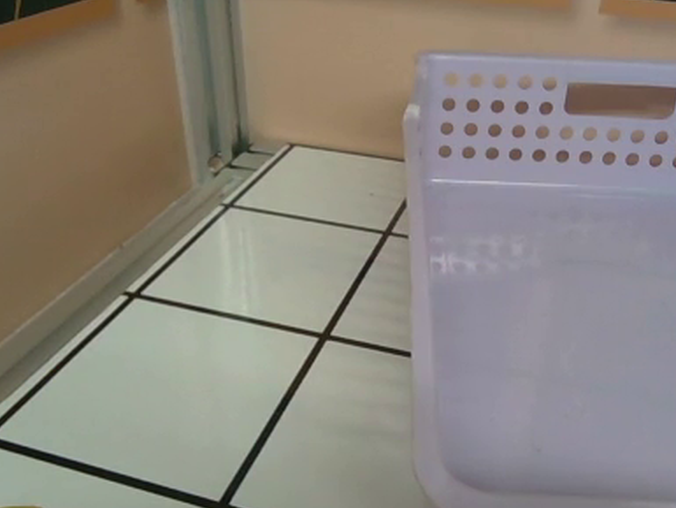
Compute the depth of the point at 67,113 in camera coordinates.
15.9 inches.
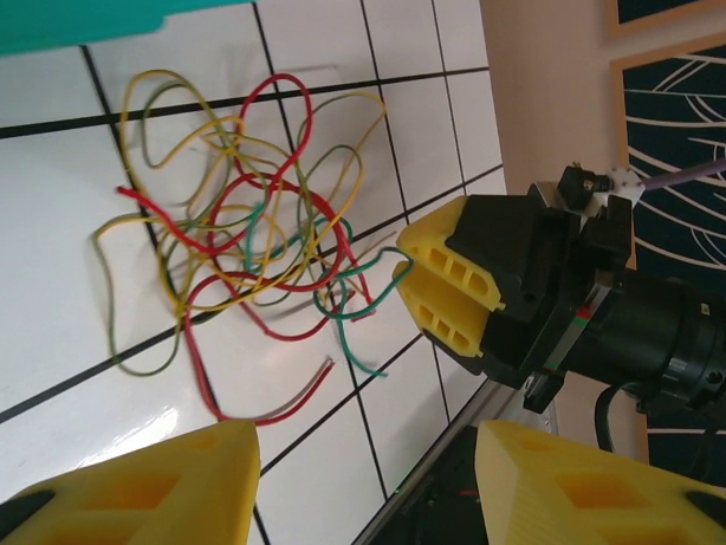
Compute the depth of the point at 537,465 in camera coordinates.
2.8 inches.
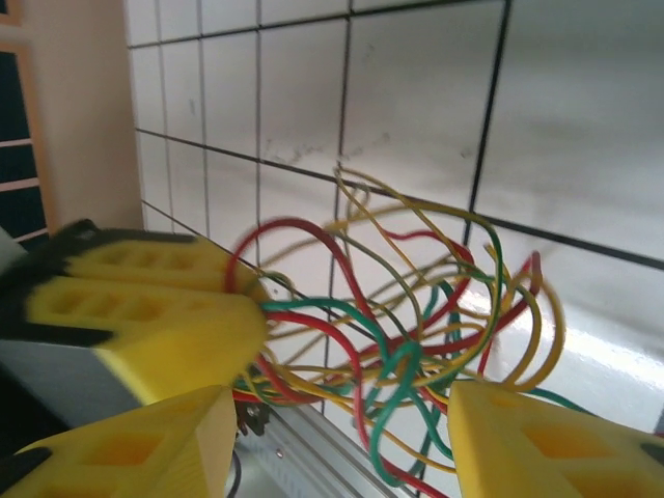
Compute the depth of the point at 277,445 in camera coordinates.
16.4 inches.
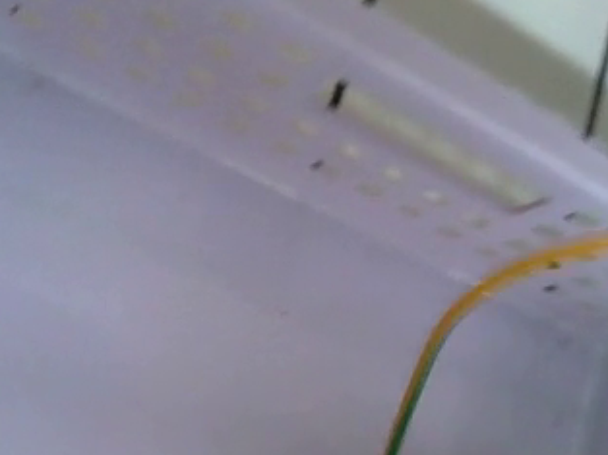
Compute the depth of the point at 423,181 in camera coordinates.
8.6 inches.
